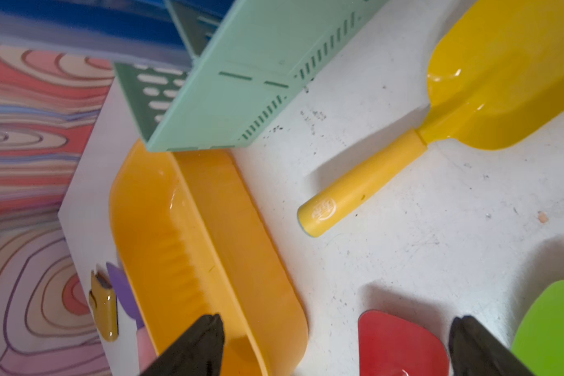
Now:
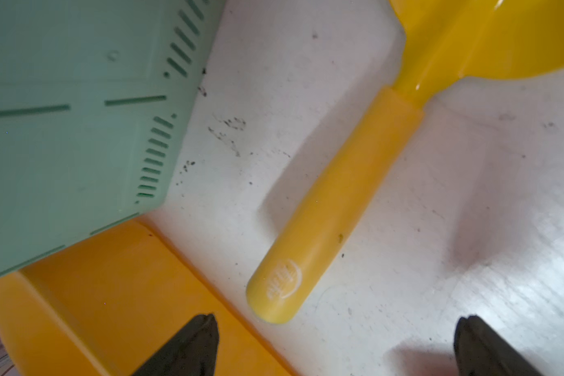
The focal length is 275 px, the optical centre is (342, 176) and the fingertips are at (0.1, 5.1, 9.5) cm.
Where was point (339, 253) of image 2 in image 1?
[357, 210]
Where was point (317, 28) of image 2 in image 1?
[387, 84]
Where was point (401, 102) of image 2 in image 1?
[418, 138]
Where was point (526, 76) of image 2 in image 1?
[481, 148]
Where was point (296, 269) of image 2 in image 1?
[333, 205]
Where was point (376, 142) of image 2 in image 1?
[399, 153]
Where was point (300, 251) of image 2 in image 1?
[339, 196]
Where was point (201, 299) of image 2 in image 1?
[251, 217]
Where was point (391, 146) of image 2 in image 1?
[406, 158]
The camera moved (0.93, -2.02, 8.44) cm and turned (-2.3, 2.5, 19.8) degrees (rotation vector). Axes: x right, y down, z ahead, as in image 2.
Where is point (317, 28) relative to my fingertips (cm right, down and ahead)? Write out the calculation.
Same point in image 1: (387, 84)
Lens distortion: small
Corrected for the turn = (387, 84) rotated by (2.3, -2.5, -19.8) degrees = (340, 64)
Parallax in y = 64 - 28 = 36 px
Pixels from centre = 64 - 176 = -112 px
Depth = (focal length × move down - pixels from centre × move ahead) / parallax = (275 × (-2.02) - (-112) × 8.44) / 36 = (-555.5 - (-945.28)) / 36 = 389.78 / 36 = 10.8 cm
Right of the camera ≈ -1.0 cm
Down from the camera ≈ -5.4 cm
From the fingertips = (right, down, depth) - fingertips = (-1.0, -5.4, 10.8) - (0.1, 5.1, 9.5) = (-1.1, -10.5, 1.3) cm
Between the fingers? no
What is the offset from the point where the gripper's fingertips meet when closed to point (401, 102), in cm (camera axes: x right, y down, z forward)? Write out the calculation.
Same point in image 1: (418, 138)
Lens distortion: small, but non-square pixels can throw off triangulation
Estimated depth ≈ 8.9 cm
Right of the camera ≈ 1.9 cm
Down from the camera ≈ -2.2 cm
From the fingertips = (right, down, depth) - fingertips = (1.9, -2.2, 8.9) - (0.1, 5.1, 9.5) = (1.8, -7.3, -0.6) cm
Between the fingers? no
